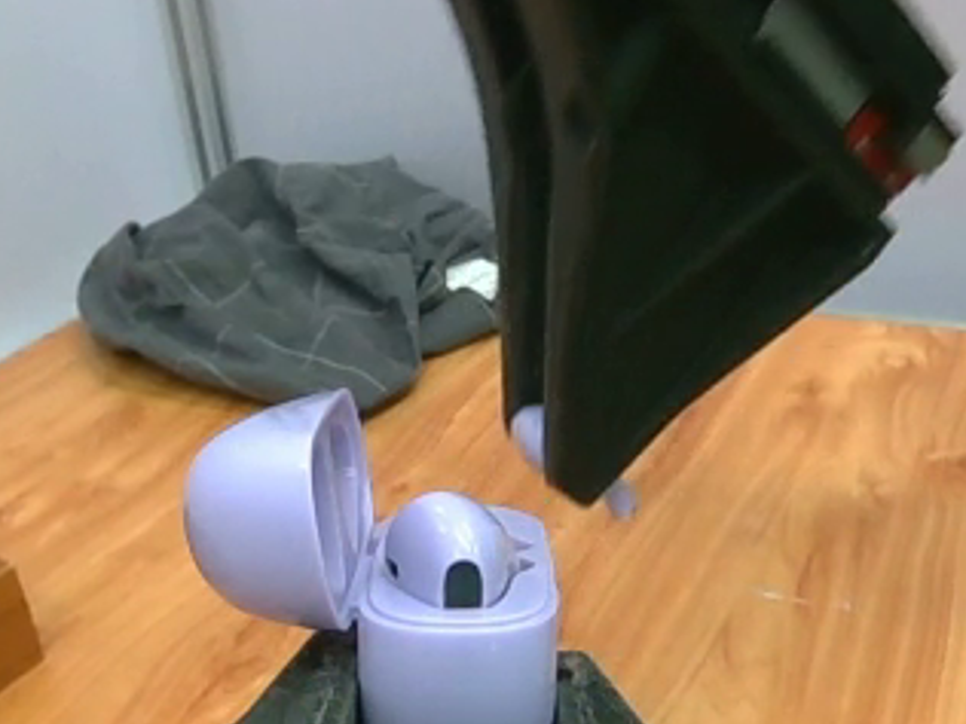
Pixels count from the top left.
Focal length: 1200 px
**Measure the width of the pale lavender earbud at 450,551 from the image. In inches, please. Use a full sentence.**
The width of the pale lavender earbud at 450,551 is 0.5 in.

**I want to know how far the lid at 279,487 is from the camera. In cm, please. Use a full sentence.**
The z-distance from the camera to the lid at 279,487 is 11.4 cm.

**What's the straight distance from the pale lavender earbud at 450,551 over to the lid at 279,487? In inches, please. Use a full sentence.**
The actual distance between the pale lavender earbud at 450,551 and the lid at 279,487 is close to 0.7 in.

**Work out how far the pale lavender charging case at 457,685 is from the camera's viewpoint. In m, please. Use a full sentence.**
From the viewpoint of this photo, the pale lavender charging case at 457,685 is 0.112 m away.

